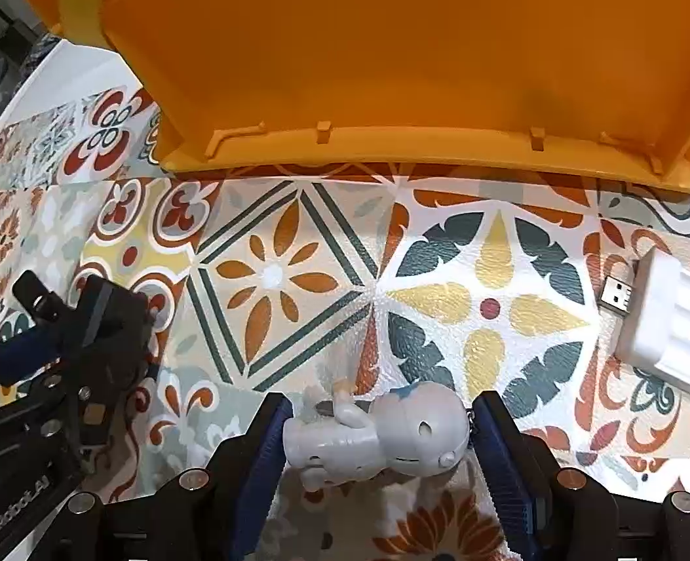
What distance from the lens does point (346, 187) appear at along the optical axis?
0.184 metres

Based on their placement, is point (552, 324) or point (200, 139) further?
point (200, 139)

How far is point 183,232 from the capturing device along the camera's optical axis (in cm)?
19.6

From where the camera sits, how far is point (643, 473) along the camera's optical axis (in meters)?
0.110

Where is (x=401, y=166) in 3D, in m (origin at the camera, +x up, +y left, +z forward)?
(0.053, -0.026, 0.182)

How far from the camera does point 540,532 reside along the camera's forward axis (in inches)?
2.30

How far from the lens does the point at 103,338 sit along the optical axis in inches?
5.47

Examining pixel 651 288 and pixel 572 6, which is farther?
pixel 651 288

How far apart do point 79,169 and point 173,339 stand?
180 millimetres

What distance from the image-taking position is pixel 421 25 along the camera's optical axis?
4.44 inches

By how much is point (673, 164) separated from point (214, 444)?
0.743ft

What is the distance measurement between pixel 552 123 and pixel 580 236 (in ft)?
0.165

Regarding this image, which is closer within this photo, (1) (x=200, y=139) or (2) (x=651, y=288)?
(2) (x=651, y=288)

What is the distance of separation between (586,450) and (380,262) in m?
0.111

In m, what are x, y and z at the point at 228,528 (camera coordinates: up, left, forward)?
(-0.047, 0.023, 0.064)

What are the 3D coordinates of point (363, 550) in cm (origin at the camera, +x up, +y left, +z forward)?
(-9.9, -0.5, 12.5)

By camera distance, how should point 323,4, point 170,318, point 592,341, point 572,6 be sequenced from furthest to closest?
point 170,318, point 592,341, point 323,4, point 572,6

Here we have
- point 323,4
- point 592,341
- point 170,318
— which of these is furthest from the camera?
point 170,318

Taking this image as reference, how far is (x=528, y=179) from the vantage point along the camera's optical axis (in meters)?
0.166

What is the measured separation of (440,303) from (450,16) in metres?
0.105

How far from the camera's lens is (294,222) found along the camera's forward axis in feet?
0.598

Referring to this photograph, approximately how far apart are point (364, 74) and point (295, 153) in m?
0.051

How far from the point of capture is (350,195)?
18.1 cm
